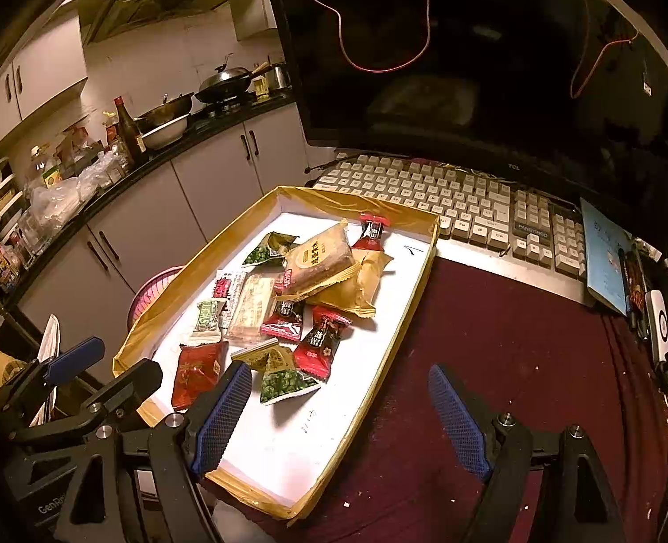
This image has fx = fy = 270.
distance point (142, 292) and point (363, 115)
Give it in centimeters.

It's about 62.0 cm.

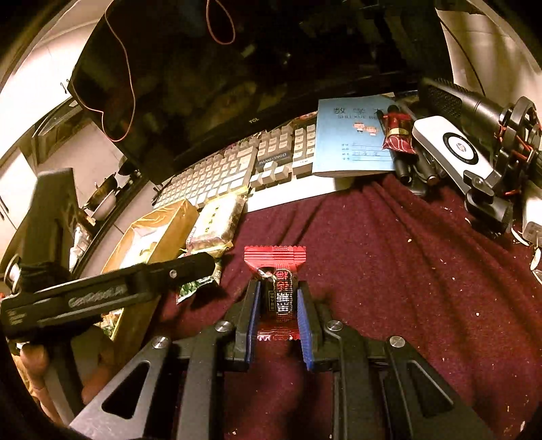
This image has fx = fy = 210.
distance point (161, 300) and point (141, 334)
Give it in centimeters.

It's about 5.4 cm.

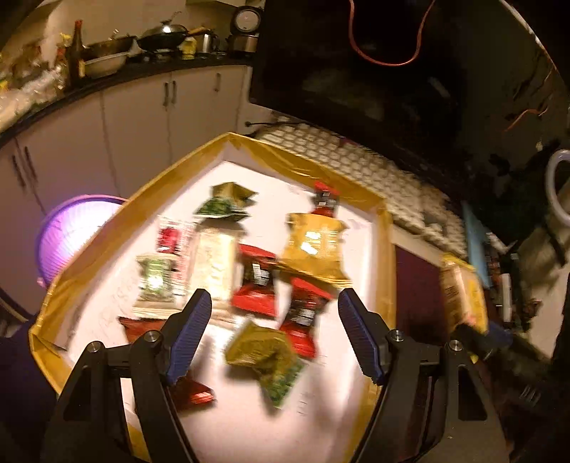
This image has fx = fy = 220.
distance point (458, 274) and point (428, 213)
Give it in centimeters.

It's about 21.1 cm.

